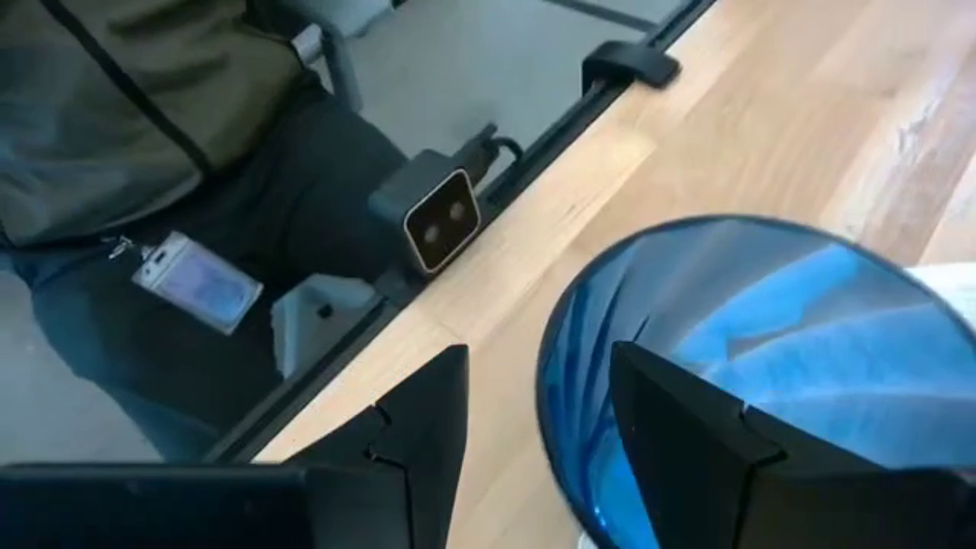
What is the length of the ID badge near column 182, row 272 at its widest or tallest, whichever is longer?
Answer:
About 11.3 cm.
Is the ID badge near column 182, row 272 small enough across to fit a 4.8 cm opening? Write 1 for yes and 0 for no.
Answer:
0
